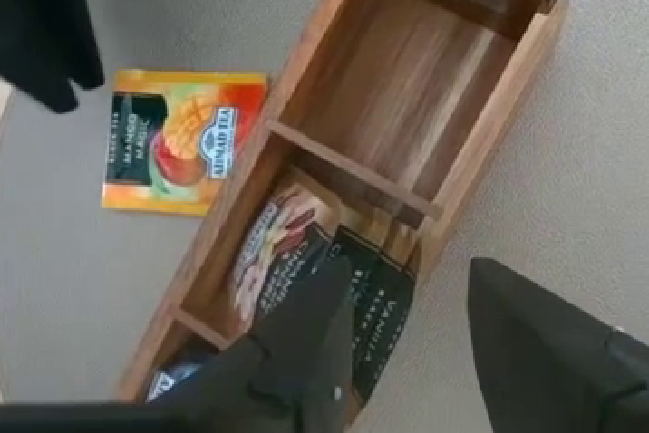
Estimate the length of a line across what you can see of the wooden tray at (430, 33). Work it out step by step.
Actual span ≈ 7.9 cm
Edges: (248, 140), (445, 241)
Span in the image = √((445 − 248)² + (241 − 140)²) = 221 px
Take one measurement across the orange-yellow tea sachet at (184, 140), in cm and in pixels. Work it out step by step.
Actual span ≈ 6.5 cm
Edges: (179, 213), (189, 74)
Span in the image = √((189 − 179)² + (213 − 74)²) = 139 px
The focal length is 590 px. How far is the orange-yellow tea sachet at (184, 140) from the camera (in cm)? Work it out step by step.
Depth = focal length × actual span / span in the image = 590 × 6.5 / 139 = 27.6 cm
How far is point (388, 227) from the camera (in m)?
0.192
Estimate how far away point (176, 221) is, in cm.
27.0
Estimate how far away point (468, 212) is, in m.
0.241
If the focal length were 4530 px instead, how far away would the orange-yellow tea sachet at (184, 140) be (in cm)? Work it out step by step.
Depth = focal length × actual span / span in the image = 4530 × 6.5 / 139 = 211.8 cm
